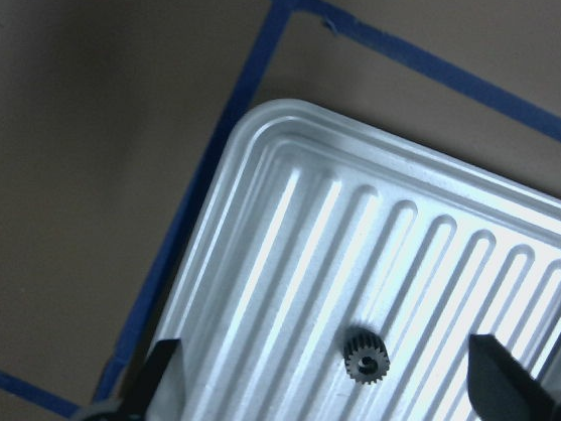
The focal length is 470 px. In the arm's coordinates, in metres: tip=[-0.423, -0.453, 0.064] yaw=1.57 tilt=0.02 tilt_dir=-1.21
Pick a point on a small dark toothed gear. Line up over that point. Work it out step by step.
Small dark toothed gear: at (365, 351)
Going straight down, the gripper lands at: (315, 279)
Error right in the picture ≈ 0.022 m
Error up in the picture ≈ -0.030 m
Picture right, in the arm's axes = (cos(yaw), sin(yaw)) = (cos(1.57), sin(1.57)) = (0.001, 1.000)
Picture up, in the arm's axes = (-sin(yaw), cos(yaw)) = (-1.000, 0.001)
Move = error right * picture right + error up * picture up = 0.022 * (0.001, 1.000) + (-0.030) * (-1.000, 0.001) = (0.030, 0.022) m
Goal = tip + move = (-0.423, -0.453) + (0.030, 0.022) = (-0.393, -0.431) m
Distance to move = sqrt(0.030^2 + 0.022^2) = 0.037 m
Lined up before the move (within 0.02 m)? 0.037 >= 0.02, so no
